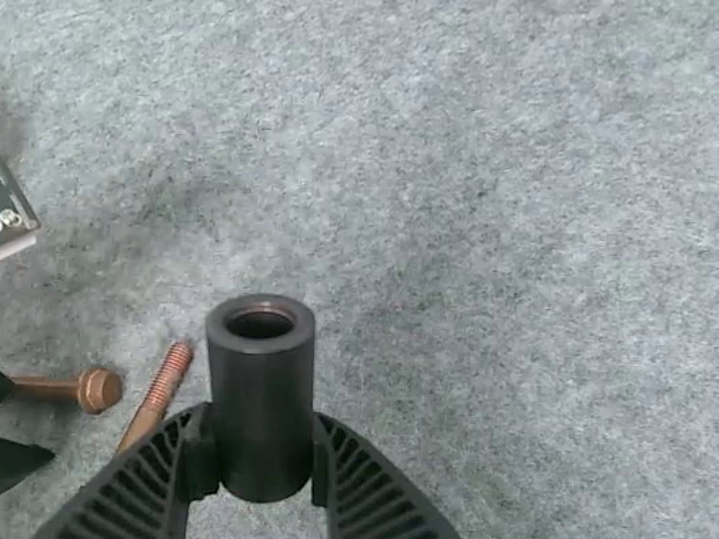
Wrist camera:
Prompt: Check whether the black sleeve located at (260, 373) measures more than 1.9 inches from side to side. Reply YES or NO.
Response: NO

